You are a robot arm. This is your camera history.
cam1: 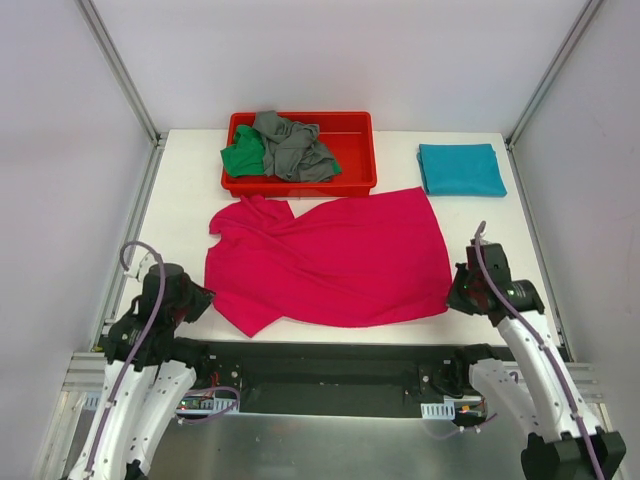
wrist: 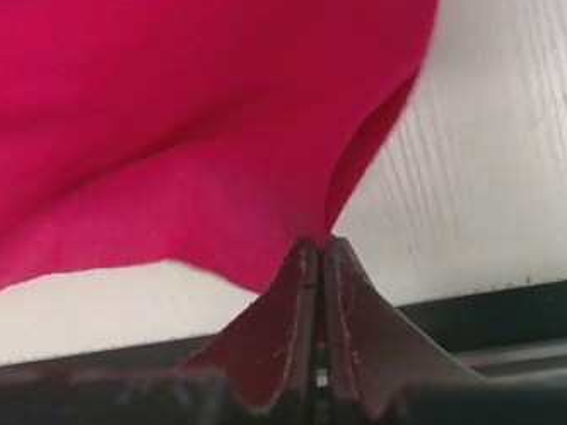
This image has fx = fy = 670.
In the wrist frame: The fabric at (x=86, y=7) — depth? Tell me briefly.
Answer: Looks like 21.5 cm.
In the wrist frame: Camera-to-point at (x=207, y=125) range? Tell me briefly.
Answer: I'd estimate 22.6 cm.
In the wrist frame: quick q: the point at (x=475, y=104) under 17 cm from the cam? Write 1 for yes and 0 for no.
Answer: 0
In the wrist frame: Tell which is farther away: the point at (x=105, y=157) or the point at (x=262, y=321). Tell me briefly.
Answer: Probably the point at (x=105, y=157).
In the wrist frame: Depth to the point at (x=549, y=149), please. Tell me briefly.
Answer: 21.3 cm or so.
